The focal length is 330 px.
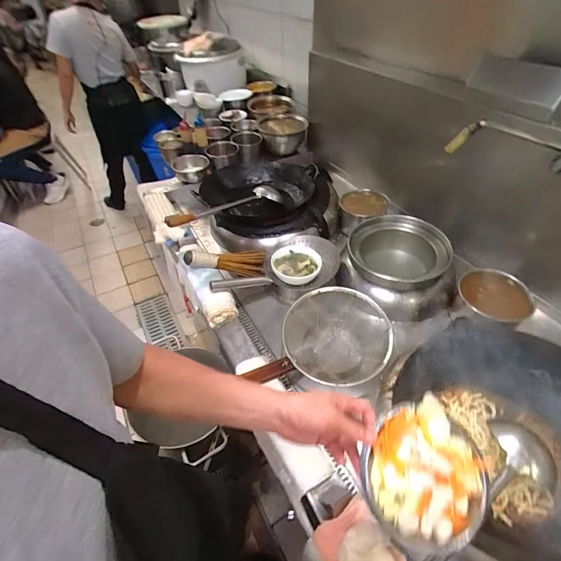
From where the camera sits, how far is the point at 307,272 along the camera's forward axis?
1091 millimetres

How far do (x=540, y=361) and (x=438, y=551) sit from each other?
532 mm

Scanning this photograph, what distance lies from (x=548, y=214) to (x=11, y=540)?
4.538 feet

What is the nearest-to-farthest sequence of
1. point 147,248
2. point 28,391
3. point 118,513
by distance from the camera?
point 28,391, point 118,513, point 147,248

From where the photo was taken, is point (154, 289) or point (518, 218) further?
point (154, 289)

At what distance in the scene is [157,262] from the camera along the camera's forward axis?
223.4cm

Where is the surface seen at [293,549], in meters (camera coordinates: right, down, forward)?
(0.047, 0.970, 1.188)

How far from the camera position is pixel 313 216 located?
1.198m

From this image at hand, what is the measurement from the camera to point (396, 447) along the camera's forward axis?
1.530 feet

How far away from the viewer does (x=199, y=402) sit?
0.454 metres

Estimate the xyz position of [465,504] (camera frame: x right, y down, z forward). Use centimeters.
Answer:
(24.6, 29.7, 43.8)

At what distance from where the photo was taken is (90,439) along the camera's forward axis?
0.259 metres

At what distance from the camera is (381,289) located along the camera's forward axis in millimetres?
1020

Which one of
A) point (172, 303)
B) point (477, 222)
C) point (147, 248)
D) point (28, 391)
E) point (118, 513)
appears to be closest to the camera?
point (28, 391)

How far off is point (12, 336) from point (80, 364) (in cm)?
5.8

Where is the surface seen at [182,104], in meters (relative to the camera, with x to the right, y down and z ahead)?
(-0.647, -1.162, 2.178)

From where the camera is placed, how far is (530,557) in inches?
21.34

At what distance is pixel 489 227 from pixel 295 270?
0.842 m

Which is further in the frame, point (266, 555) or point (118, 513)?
point (266, 555)

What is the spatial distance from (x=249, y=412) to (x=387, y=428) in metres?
0.200

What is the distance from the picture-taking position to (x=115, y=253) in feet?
8.065

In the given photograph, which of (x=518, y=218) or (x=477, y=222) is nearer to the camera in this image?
(x=518, y=218)

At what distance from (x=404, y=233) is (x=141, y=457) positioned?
3.434 ft
